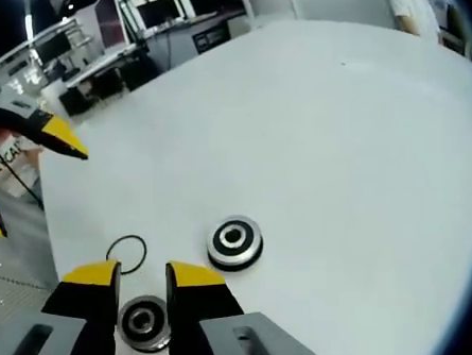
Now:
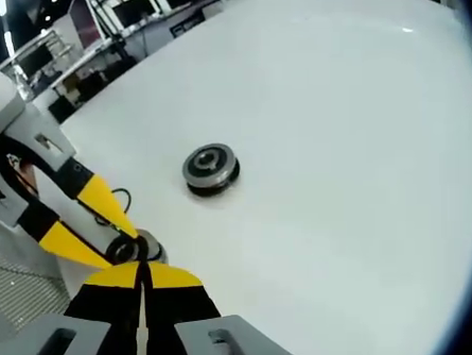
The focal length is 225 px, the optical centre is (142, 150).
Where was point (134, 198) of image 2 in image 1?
[148, 247]
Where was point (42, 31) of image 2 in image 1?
[64, 19]
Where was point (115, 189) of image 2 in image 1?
[128, 236]
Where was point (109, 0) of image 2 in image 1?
out of view
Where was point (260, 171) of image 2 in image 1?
[281, 250]
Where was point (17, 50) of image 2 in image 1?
[36, 34]
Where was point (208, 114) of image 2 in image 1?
[236, 165]
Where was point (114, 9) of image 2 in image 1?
[138, 7]
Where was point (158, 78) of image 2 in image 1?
[182, 100]
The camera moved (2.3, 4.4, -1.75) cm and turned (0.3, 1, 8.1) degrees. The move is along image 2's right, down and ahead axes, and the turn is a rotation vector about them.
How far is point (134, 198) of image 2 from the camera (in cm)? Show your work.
In image 1: (148, 247)
Lens distortion: too large to triangulate
Depth ≈ 20.3 cm
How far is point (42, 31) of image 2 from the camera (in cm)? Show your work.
In image 1: (64, 19)
Lens distortion: too large to triangulate
Depth ≈ 399.3 cm
